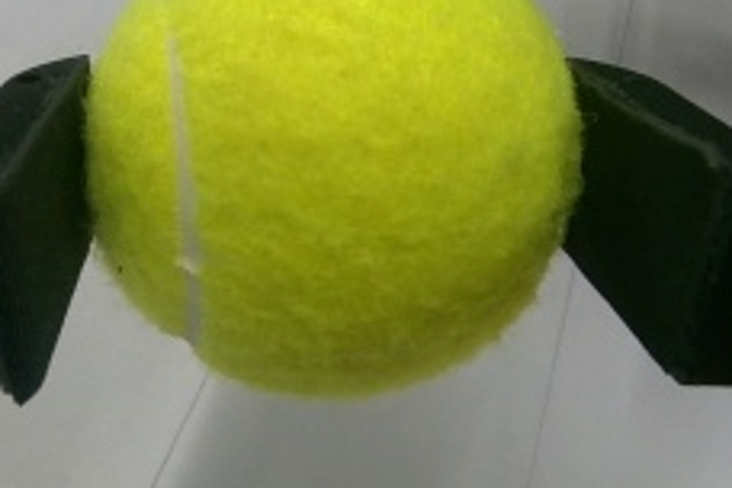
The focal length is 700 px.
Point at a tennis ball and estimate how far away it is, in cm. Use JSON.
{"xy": [332, 130], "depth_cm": 8.0}
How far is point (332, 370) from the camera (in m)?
0.09
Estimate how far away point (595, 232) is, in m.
0.10
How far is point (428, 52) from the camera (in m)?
0.08
